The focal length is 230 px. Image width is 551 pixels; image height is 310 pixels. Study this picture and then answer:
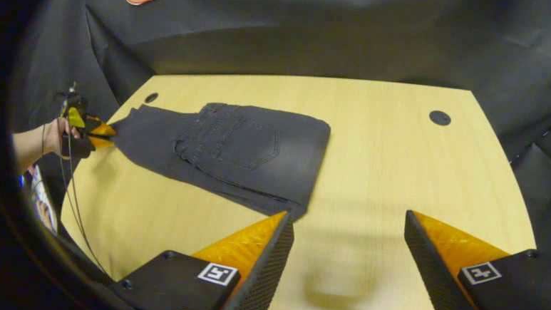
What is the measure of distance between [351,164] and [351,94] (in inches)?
9.38

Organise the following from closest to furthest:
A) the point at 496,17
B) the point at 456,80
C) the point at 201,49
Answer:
1. the point at 496,17
2. the point at 456,80
3. the point at 201,49

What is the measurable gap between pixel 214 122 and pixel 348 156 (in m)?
0.293

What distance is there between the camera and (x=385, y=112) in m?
0.473

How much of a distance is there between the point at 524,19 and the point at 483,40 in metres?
0.143

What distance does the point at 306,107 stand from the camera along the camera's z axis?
53.2cm

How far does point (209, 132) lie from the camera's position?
0.470 metres

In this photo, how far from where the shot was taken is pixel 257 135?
44.1cm

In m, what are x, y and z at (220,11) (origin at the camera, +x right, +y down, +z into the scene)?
(-0.185, -0.414, 0.493)

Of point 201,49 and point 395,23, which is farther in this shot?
point 201,49

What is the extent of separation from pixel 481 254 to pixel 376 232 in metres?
0.272

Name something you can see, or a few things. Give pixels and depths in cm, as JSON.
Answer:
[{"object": "jeans", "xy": [226, 150], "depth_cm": 43.6}]

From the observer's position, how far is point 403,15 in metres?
0.346

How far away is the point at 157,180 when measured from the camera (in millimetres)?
465

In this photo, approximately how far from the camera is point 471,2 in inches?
9.24

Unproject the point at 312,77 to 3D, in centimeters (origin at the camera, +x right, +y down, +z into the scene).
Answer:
(9.7, -24.7, 60.6)

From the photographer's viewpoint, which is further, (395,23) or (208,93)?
(208,93)

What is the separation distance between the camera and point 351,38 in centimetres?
45.1
